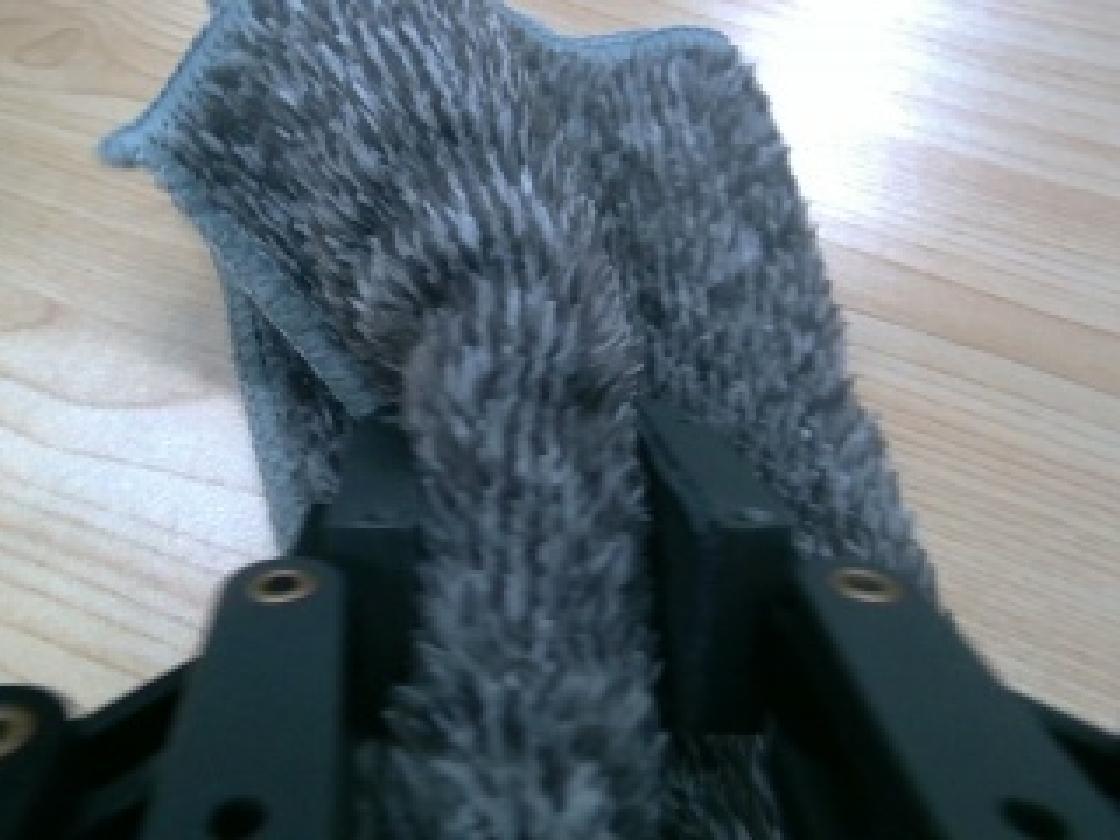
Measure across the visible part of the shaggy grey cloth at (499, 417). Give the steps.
Physical size ≈ 8.4 cm
Opposite edges: (271, 503), (828, 294)
Apparent size = √((828 - 271)² + (503 - 294)²) = 595 px
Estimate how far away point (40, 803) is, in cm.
4.9
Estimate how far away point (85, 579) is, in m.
0.110
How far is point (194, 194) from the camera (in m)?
0.099
